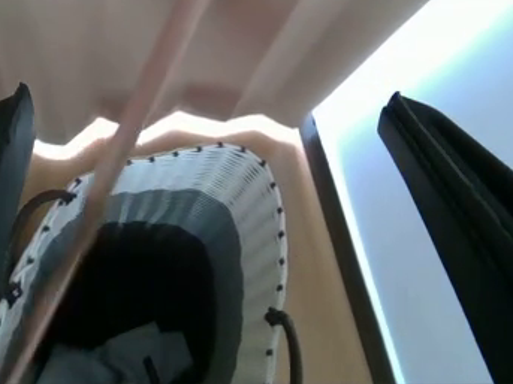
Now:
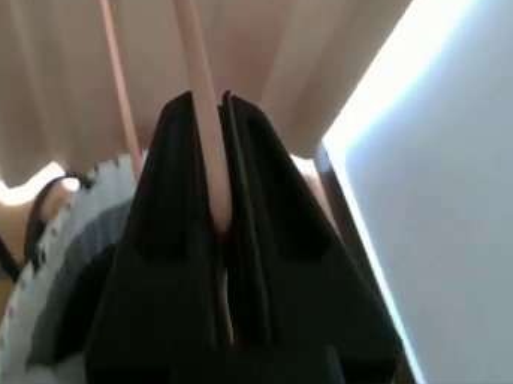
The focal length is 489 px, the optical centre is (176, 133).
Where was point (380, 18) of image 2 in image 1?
out of view
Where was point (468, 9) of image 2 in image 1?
[511, 6]
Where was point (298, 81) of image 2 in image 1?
[295, 53]
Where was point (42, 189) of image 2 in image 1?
hidden
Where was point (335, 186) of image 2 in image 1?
[322, 161]
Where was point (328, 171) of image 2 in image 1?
[313, 140]
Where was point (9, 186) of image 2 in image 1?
out of view
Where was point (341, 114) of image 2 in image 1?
[337, 89]
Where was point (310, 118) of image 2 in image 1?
[302, 90]
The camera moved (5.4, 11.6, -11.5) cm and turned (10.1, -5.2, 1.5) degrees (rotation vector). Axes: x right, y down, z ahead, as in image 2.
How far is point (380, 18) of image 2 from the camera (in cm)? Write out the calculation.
Match in image 1: out of view, so can't triangulate
Depth: about 87.2 cm
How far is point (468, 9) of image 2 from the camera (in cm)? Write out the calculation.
Match in image 1: (511, 6)
Lens distortion: small
Corrected for the turn = (511, 6) rotated by (-10.1, 5.2, -1.5) degrees = (566, 80)
Shift in x = 566 - 468 = 98 px
Pixels from centre = 566 - 176 = 390 px
Depth = (focal length * move right - pixels from centre * move ahead) / shift = (489 * 5.4 - 390 * (-11.5)) / 98 = (2640.6 - (-4485)) / 98 = 7125.6 / 98 = 72.7 cm
